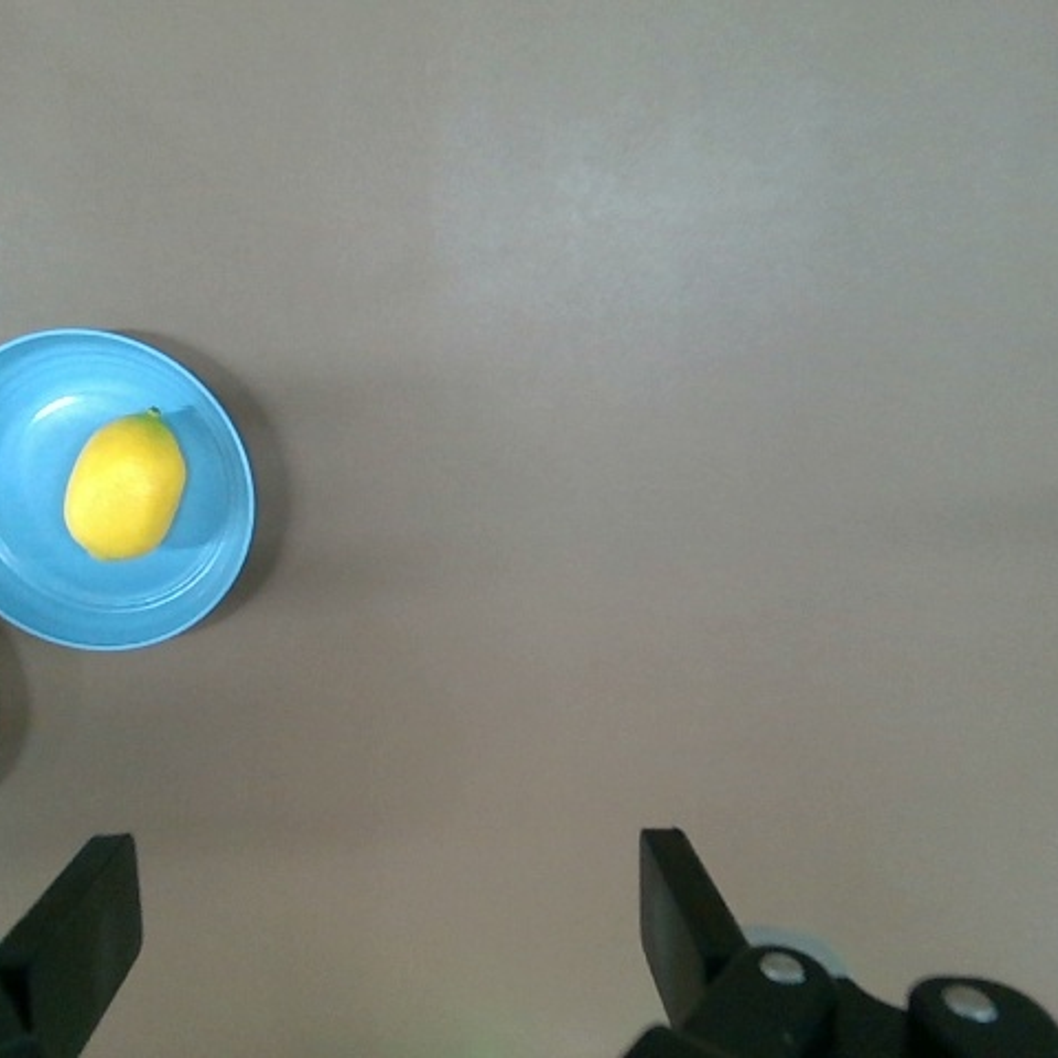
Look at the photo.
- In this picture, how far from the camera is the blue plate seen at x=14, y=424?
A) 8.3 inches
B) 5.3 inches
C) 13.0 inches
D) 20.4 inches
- D
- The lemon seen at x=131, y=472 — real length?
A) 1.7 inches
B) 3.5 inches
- B
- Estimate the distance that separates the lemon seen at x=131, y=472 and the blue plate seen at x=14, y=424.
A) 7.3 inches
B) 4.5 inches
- B
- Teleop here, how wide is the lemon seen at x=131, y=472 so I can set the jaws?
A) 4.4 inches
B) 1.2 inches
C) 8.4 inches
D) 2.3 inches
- D
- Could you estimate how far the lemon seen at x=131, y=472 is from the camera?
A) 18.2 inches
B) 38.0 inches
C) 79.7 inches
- A
